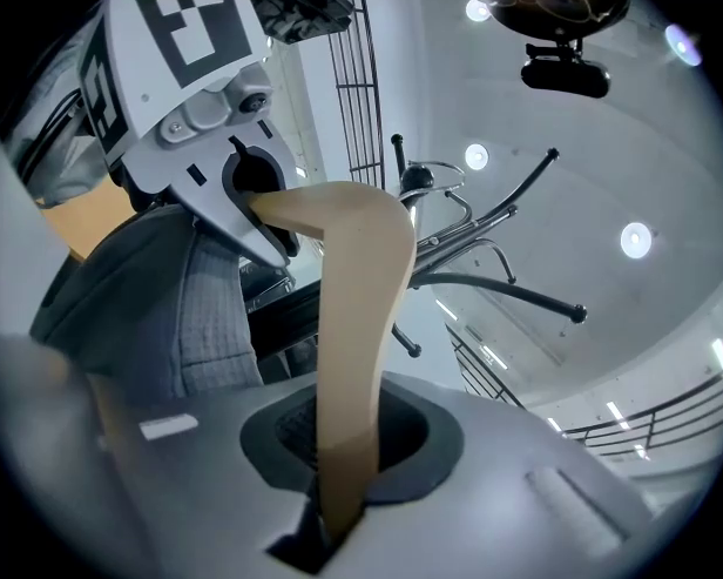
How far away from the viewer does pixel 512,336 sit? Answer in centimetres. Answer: Its depth is about 494.8 cm.
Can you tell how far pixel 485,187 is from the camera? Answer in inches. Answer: It's roughly 145.4 in from the lens.
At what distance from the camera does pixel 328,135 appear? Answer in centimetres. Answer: I'd estimate 282.6 cm.
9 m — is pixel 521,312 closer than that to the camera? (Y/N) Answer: Y
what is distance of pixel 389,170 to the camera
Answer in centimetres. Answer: Around 401.2 cm.
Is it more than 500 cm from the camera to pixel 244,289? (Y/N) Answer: N
